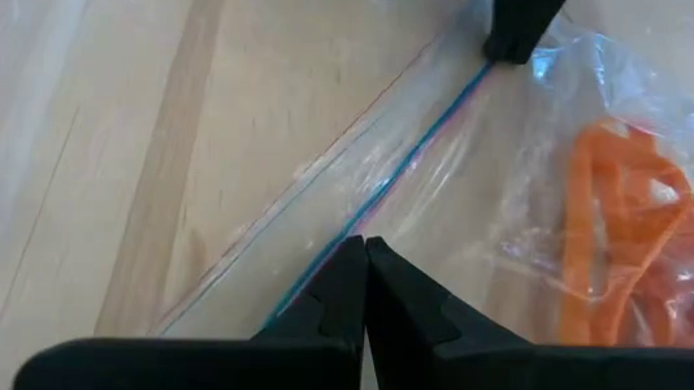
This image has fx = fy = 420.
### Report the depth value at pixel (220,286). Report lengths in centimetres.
9.9 centimetres.

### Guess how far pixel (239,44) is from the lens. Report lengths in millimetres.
119 millimetres.

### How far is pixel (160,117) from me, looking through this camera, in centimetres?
10.7 centimetres.

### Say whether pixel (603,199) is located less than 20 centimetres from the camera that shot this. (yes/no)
Yes.

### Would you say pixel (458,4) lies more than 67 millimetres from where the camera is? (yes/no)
Yes.

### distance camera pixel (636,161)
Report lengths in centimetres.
13.4 centimetres.

